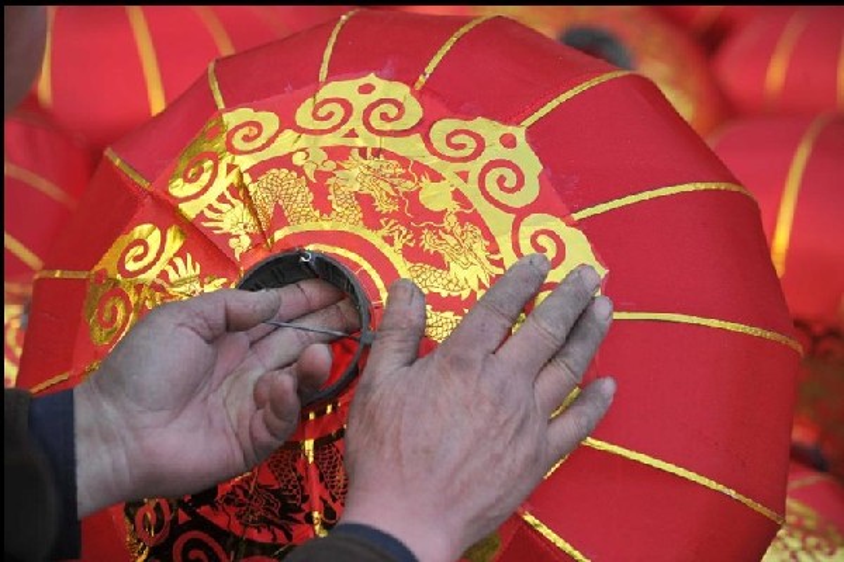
(1) For my lab report, what is the width of the thin metal wire (mm)?
Solution: Around 2 mm, I'd say.
(2) Would a 160 mm slot accommodate the black plastic ring seen at column 327, row 273 widthwise?
Solution: Yep
(3) What is the depth value of the thin metal wire (mm)?
Solution: The thin metal wire sits about 918 mm away.
(4) How far away from the viewer does the black plastic ring seen at column 327, row 273 sit (mm)?
Solution: Roughly 930 mm from the viewpoint.
(5) Compute the norm of the vector from the thin metal wire seen at column 312, row 329 to the black plastic ring seen at column 327, row 273. (Unit: mm)
Solution: Somewhere around 36 mm.
